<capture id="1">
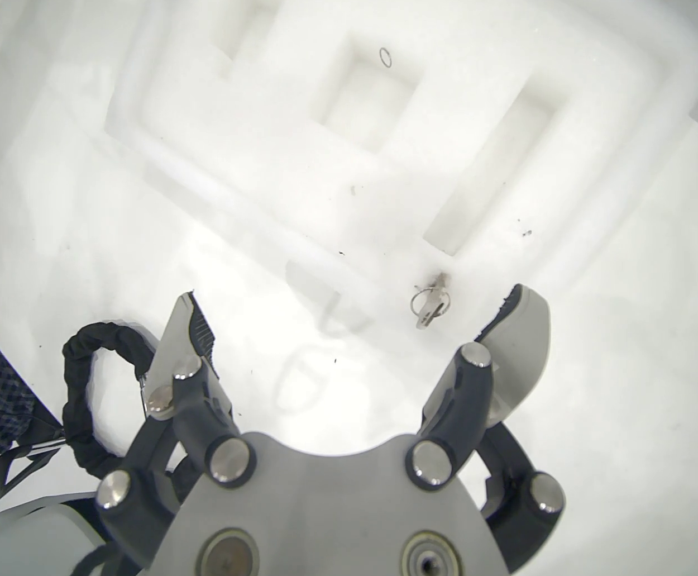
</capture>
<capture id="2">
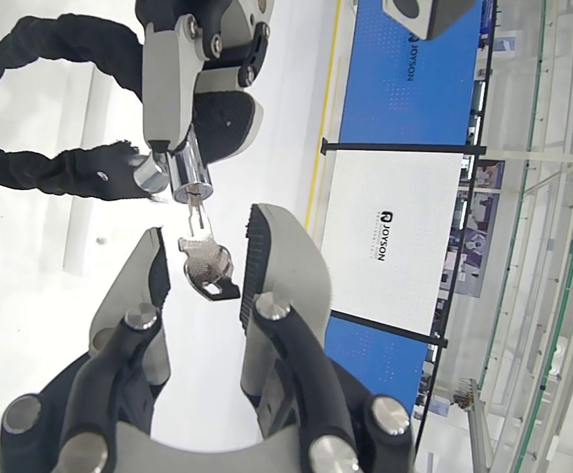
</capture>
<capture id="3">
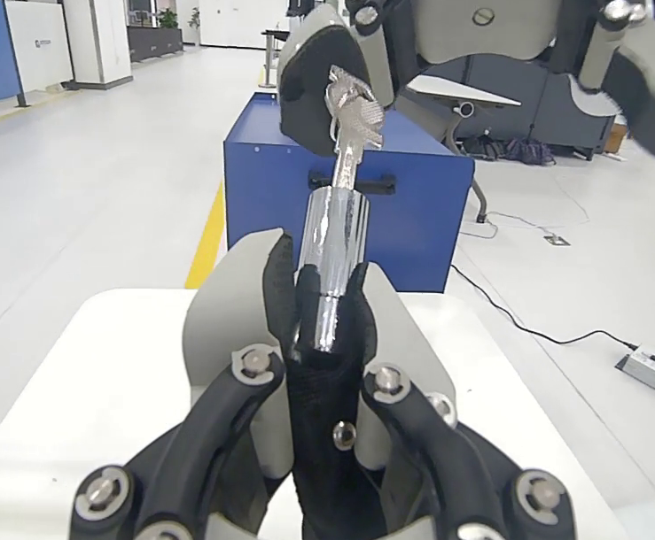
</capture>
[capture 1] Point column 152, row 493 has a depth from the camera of 0.065 m.
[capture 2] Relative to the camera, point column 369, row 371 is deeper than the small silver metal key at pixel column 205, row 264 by 3.398 m.
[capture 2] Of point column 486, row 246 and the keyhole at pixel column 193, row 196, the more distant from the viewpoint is point column 486, row 246.
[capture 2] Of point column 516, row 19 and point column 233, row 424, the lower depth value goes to point column 233, row 424.
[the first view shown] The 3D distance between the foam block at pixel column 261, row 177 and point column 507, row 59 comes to 0.154 m.
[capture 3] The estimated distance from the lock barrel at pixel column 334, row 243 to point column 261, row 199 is 0.591 m.
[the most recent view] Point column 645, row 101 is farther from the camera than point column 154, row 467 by 0.059 m.
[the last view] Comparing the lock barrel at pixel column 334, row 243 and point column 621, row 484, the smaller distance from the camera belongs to the lock barrel at pixel column 334, row 243.
